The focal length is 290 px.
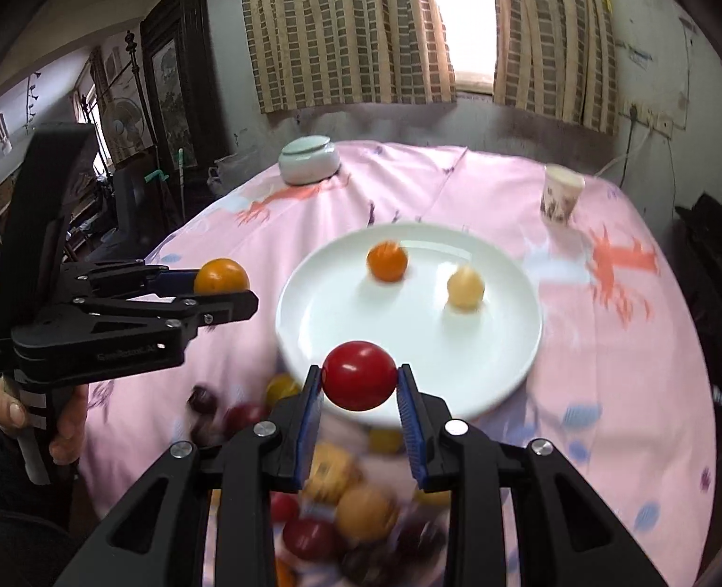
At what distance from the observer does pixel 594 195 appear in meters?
0.435

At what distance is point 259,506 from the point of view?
0.147ft

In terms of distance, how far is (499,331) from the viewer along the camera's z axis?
0.831 feet

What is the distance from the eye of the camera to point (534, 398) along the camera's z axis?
0.202 m

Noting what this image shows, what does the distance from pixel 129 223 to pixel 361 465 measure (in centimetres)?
227.1

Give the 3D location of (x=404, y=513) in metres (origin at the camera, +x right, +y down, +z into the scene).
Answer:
(0.031, 0.155, 0.160)

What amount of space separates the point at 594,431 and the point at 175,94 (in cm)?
203.5

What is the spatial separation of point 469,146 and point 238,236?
0.989 meters

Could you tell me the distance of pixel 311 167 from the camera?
0.567 metres

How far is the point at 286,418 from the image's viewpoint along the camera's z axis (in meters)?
0.080

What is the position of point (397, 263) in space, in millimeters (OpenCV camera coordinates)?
(39, -33, 308)

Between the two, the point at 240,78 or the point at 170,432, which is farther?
the point at 240,78

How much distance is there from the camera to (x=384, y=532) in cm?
13.3

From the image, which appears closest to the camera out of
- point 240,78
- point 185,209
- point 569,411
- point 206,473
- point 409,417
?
point 206,473

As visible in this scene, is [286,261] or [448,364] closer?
[448,364]

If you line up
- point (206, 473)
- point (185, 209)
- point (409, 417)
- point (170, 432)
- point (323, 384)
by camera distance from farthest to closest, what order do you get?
point (185, 209), point (170, 432), point (323, 384), point (409, 417), point (206, 473)

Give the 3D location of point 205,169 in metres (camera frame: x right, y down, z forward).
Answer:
(-0.918, -0.739, 1.432)

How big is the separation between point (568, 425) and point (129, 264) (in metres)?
0.353

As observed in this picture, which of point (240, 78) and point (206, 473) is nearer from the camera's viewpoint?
point (206, 473)

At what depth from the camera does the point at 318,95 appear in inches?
42.47

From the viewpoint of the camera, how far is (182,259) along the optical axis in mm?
432

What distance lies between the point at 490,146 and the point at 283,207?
0.907 meters

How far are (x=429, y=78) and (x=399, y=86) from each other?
120mm
